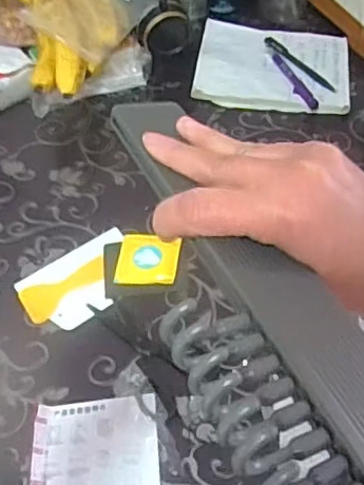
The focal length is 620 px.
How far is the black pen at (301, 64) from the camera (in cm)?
85.8
